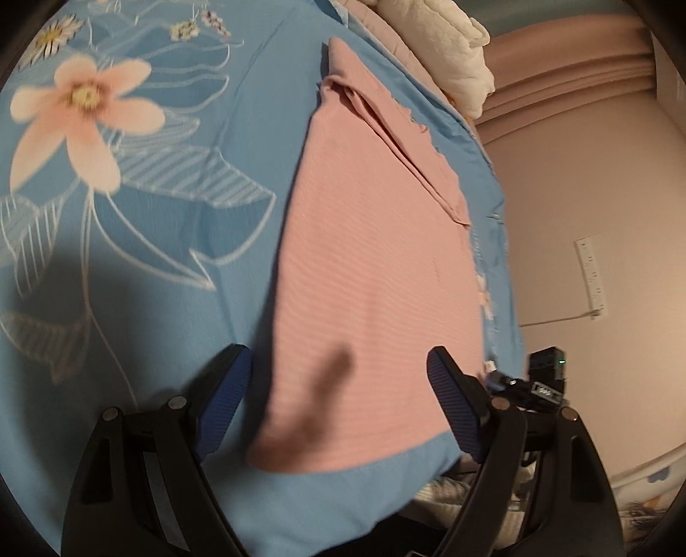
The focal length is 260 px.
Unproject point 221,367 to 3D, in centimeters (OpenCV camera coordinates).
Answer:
(-5.0, 3.6, 9.6)

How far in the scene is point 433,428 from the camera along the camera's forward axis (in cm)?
24.3

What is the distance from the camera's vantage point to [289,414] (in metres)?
0.129

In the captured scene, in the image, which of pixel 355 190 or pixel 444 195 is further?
pixel 444 195

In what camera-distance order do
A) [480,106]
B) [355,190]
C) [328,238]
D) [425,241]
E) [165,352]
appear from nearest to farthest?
[165,352] < [328,238] < [355,190] < [425,241] < [480,106]

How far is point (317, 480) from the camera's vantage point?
13.1cm

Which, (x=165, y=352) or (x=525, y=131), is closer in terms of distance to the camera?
(x=165, y=352)

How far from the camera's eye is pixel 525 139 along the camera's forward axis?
1238 mm

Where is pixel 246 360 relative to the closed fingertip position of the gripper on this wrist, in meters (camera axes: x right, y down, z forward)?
(-0.047, 0.003, -0.014)

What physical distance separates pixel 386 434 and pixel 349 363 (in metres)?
0.075

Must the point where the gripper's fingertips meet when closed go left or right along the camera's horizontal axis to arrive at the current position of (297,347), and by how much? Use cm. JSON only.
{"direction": "left", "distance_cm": 2.7}

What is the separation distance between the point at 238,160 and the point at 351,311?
132mm

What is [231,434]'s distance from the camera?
4.21 inches

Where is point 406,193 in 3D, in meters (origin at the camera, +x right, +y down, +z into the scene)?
(0.082, -0.115, 0.325)

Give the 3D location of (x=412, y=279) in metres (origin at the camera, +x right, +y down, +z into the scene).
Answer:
(0.073, -0.002, 0.277)

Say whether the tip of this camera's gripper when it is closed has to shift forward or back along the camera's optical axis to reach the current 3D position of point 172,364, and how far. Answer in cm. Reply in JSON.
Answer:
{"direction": "back", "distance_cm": 3.3}

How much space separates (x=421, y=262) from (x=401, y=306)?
8.6cm

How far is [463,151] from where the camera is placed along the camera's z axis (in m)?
0.648

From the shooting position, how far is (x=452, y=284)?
378mm

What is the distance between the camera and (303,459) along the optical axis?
12.6 centimetres

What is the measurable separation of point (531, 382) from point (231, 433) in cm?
42.1

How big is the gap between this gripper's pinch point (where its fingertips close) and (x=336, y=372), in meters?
0.042

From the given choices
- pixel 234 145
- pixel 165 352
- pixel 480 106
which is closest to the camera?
pixel 165 352

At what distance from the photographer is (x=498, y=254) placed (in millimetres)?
760

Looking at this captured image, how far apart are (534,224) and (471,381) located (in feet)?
5.004

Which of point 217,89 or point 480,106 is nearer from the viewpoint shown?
point 217,89
